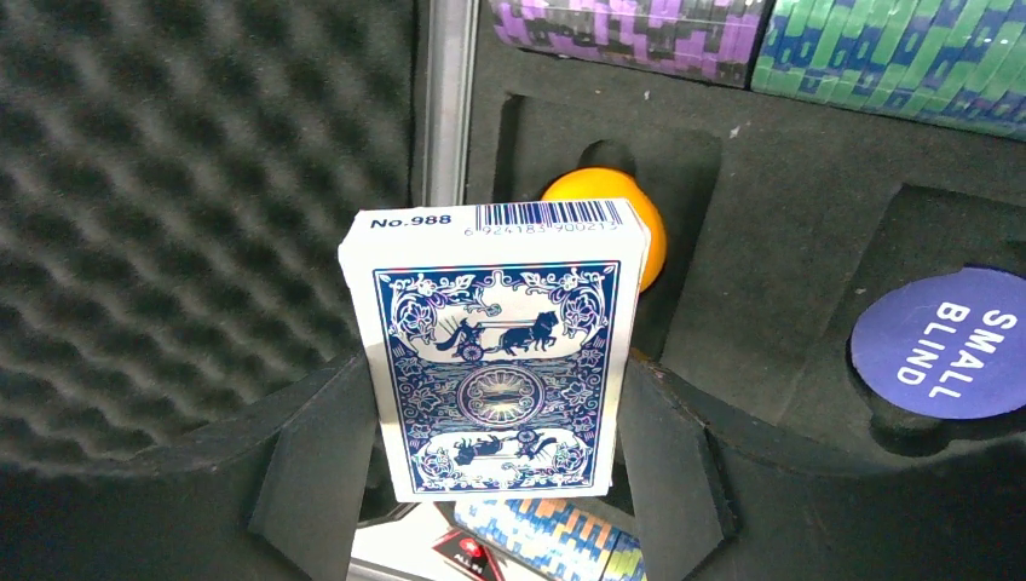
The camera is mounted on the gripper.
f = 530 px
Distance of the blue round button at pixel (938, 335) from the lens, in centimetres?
Close to 14.5 cm.
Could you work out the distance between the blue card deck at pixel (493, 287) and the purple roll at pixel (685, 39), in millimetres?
Best guess: 71 mm.
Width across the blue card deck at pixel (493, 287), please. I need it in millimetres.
That'd be about 64 mm.
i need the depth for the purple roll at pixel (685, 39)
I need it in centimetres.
11.7 cm from the camera.
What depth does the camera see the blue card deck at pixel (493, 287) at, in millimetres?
Its depth is about 120 mm.
